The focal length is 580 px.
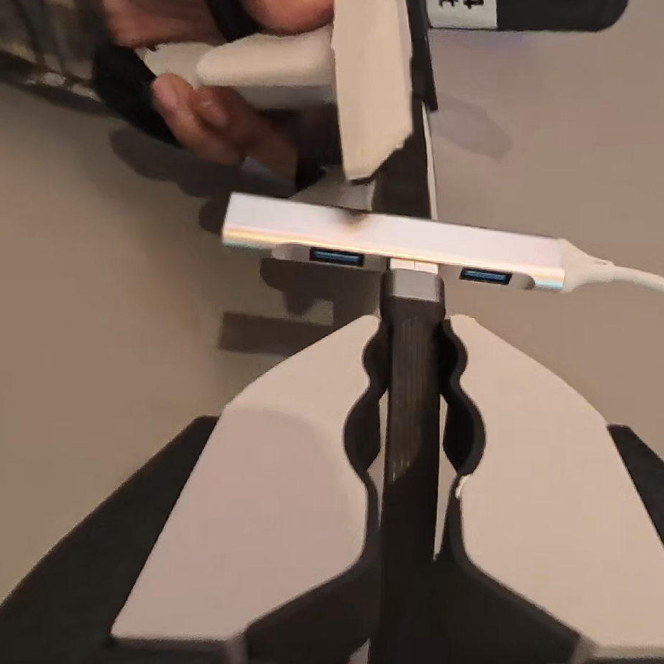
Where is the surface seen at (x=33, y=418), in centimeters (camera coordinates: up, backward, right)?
(-3.1, -21.3, -9.8)

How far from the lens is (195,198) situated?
27.5 cm

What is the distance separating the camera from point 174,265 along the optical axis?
255mm

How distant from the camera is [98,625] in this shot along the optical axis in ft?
0.22

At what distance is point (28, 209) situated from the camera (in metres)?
0.26

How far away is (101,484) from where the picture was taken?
0.20 metres

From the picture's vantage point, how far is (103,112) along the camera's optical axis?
291 mm

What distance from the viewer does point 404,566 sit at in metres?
0.10

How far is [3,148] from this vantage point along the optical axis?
27.1 cm

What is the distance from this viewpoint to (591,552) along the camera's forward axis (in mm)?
68

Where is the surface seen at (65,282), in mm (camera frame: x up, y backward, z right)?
(18, -242, -99)
